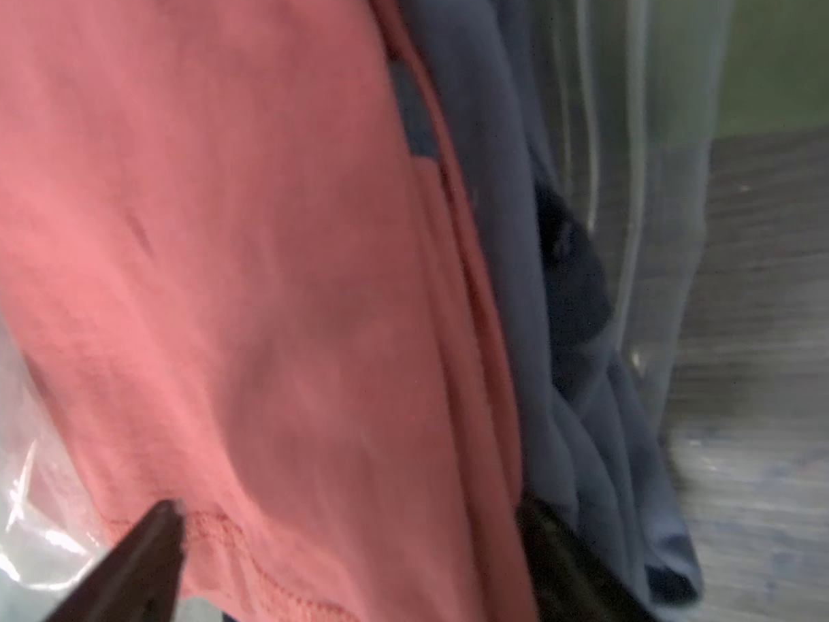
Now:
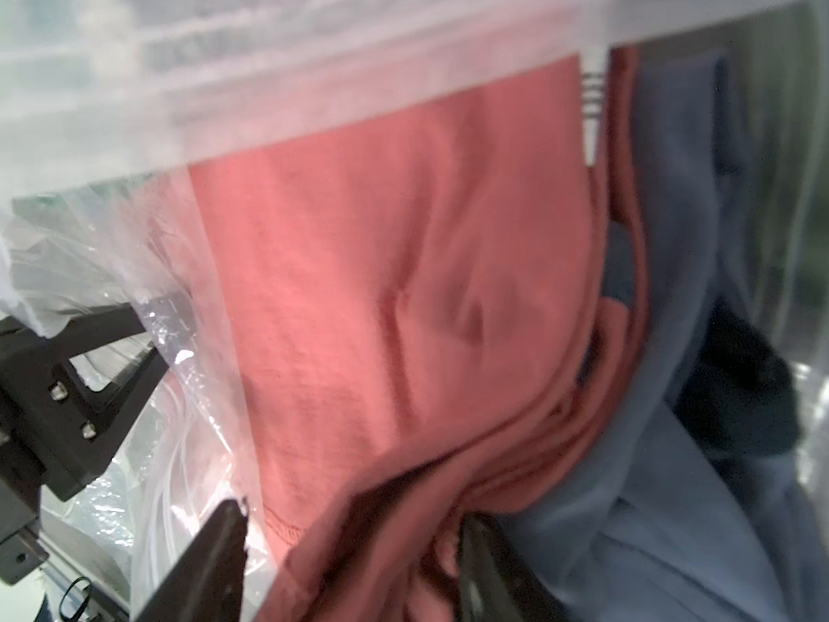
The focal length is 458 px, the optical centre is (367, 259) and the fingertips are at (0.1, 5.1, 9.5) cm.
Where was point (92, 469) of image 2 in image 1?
out of view
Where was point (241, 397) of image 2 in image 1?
[29, 382]
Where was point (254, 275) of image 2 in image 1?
out of view
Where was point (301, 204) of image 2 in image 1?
[9, 123]
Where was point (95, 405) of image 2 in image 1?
out of view
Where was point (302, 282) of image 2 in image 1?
[46, 228]
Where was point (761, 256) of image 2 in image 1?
[559, 92]
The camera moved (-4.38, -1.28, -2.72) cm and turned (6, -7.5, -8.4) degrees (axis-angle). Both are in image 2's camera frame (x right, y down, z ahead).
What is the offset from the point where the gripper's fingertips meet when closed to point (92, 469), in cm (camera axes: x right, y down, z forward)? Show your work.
In image 1: out of view, so can't triangulate
Estimated depth ≈ 18.0 cm
Right of the camera ≈ -10.8 cm
Down from the camera ≈ 7.7 cm
Offset = (right, down, depth) - fingertips = (-10.8, 7.7, 18.0) - (0.1, 5.1, 9.5) = (-10.9, 2.6, 8.5) cm
Between the fingers? no
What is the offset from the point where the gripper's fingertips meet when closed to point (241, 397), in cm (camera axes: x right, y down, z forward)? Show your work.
In image 1: (29, 382)
Lens distortion: small
Corrected for the turn = (29, 382) rotated by (-6, 7.5, 8.4) degrees = (90, 378)
Parallax in x = 90 - 241 = -151 px
Pixels from centre = 90 - 367 = -277 px
Depth = (focal length * move right - pixels from centre * move ahead) / parallax = (458 * (-4.38) - (-277) * (-2.72)) / (-151) = (-2006.04 - 753.44) / (-151) = -2759.48 / (-151) = 18.3 cm
Right of the camera ≈ -5.0 cm
Down from the camera ≈ 5.1 cm
Offset = (right, down, depth) - fingertips = (-5.0, 5.1, 18.3) - (0.1, 5.1, 9.5) = (-5.1, 0.0, 8.8) cm
Between the fingers? no
